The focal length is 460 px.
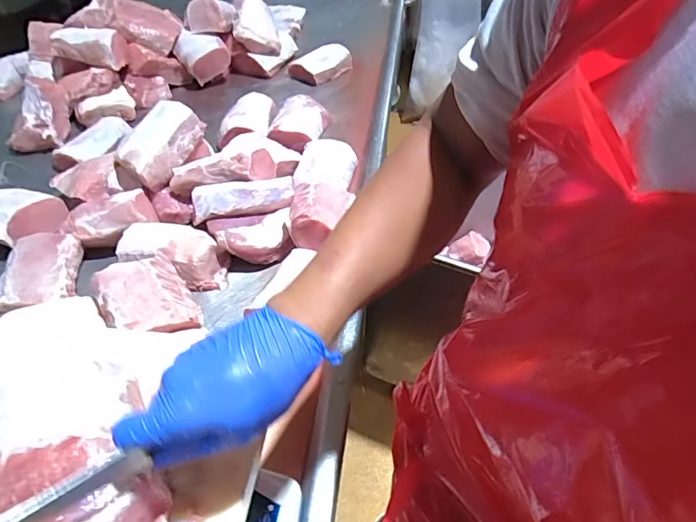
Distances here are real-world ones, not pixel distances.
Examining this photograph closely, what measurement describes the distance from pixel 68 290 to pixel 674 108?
0.792 meters

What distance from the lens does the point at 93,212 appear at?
79.5cm

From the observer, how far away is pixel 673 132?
0.164m

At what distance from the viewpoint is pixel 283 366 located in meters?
0.306

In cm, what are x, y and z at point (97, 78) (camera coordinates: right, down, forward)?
(-60.4, -43.8, 111.8)

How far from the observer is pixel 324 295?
33.2 cm

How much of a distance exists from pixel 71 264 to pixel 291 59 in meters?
0.898

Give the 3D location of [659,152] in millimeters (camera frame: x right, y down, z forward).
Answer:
(112, -39, 167)

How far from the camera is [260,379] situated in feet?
0.991

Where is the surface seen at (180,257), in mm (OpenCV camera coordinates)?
(-264, -5, 732)

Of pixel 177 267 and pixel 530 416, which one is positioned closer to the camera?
pixel 530 416

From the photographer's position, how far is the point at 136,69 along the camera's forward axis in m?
1.198

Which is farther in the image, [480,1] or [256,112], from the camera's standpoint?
[480,1]

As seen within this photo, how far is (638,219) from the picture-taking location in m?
0.173

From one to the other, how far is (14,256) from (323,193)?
1.680 feet

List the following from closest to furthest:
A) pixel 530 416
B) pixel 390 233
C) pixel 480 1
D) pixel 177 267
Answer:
pixel 530 416 → pixel 390 233 → pixel 177 267 → pixel 480 1

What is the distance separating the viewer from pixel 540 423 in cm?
20.5

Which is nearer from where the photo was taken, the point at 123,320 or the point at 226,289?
the point at 123,320

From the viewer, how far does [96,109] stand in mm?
1124

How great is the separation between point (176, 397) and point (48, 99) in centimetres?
108.4

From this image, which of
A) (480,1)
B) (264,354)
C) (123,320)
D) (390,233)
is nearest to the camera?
(264,354)

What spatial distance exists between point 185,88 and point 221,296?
2.602 ft

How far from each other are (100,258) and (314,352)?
0.649 m
